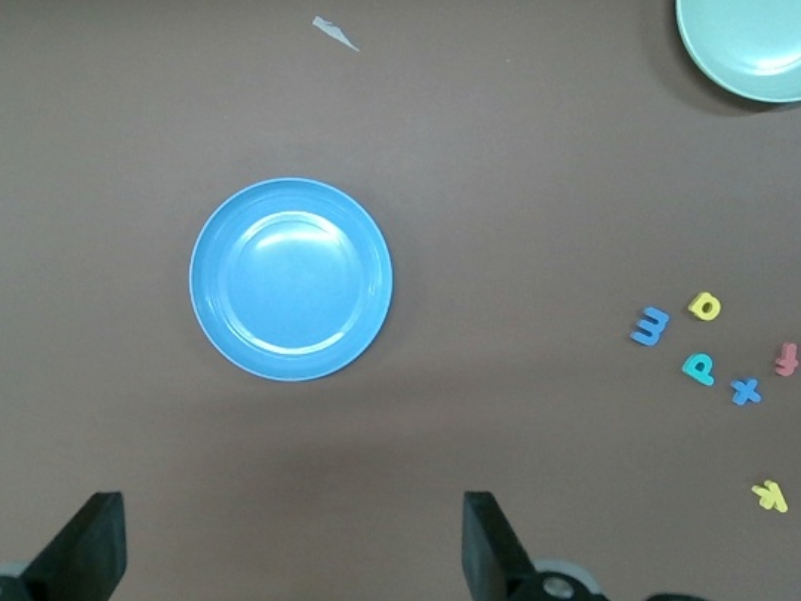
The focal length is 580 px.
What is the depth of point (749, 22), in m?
0.55
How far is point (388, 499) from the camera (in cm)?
59.3
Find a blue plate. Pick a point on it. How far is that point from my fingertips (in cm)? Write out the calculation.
Where the fingertips would meet: pixel (295, 504), depth ≈ 16.4 cm
Blue plate: pixel (292, 277), depth ≈ 57.5 cm
Ahead = object depth - fingertip depth = 57.5 - 16.4 = 41.1 cm
Right of the fingertips ≈ -2.9 cm
Down from the fingertips ≈ -7.2 cm
Distance = √(ahead² + right² + down²) = √(41.1² + (-2.9)² + (-7.2)²) = 41.8 cm
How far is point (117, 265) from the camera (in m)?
0.59
